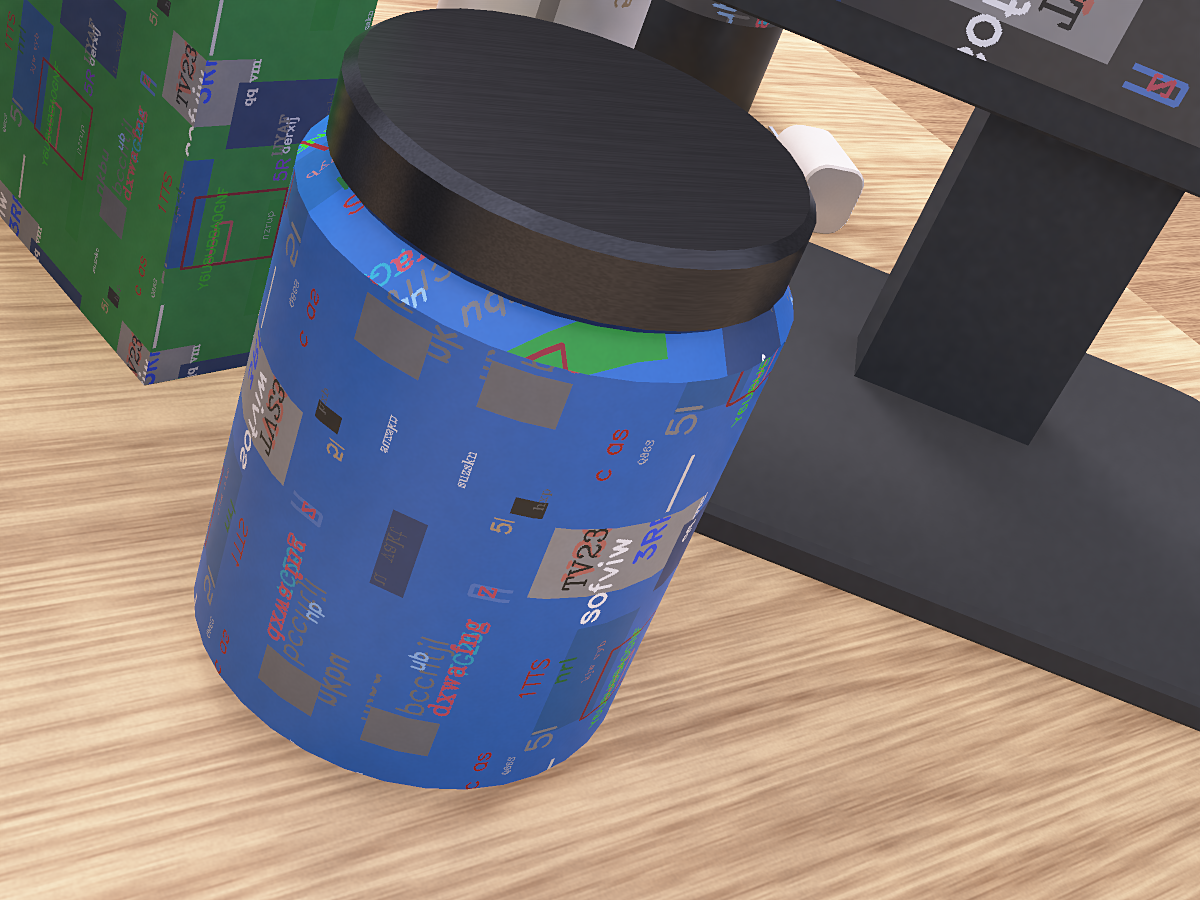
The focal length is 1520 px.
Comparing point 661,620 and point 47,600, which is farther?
point 661,620

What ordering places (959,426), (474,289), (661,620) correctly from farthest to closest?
1. (959,426)
2. (661,620)
3. (474,289)

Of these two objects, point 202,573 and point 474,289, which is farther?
point 202,573

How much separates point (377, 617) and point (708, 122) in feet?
0.331

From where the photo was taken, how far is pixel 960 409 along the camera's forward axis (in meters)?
0.441

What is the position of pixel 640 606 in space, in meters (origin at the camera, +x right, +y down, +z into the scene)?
(0.007, 0.028, 0.269)

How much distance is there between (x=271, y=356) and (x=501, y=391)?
0.047 m

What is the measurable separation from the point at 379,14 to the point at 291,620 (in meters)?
0.361

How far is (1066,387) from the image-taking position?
0.482 meters

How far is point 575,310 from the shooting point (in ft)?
0.718

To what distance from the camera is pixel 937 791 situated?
32.7 centimetres

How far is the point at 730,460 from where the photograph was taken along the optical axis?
38.4 cm

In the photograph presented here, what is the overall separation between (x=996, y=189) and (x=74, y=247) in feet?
0.772

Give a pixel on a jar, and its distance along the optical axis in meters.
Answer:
(489, 392), 0.223 meters

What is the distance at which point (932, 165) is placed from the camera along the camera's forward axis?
2.070 feet

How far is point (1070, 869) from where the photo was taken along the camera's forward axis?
0.321 m

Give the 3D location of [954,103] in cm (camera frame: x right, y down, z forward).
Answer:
(70.8, -69.2, 302.9)

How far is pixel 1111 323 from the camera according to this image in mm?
561
